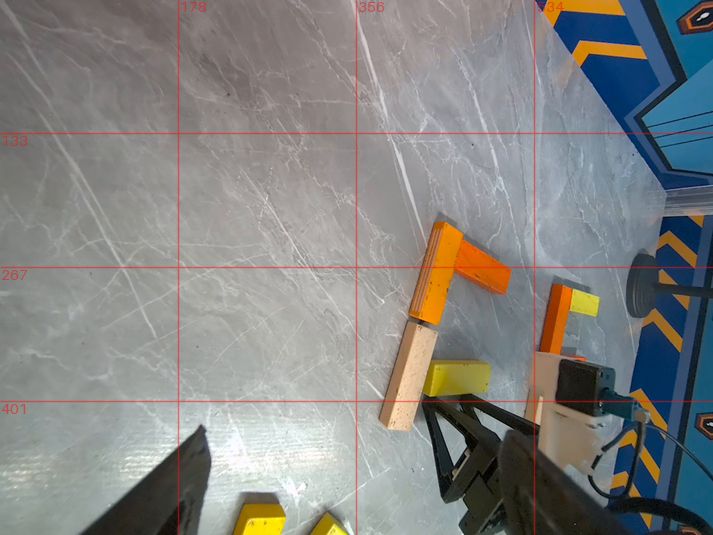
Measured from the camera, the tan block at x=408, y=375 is 27.5 cm away.
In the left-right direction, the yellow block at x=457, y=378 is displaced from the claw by 10.0 cm to the right.
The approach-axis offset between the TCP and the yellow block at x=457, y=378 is 17.2 cm.
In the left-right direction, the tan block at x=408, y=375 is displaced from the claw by 4.5 cm to the right.
